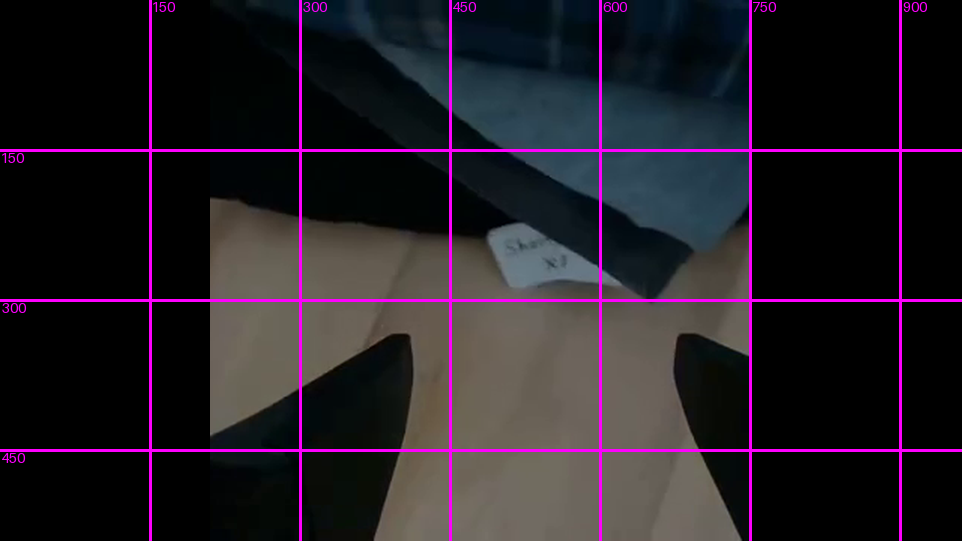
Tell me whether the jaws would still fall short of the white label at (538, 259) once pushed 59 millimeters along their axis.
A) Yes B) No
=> A
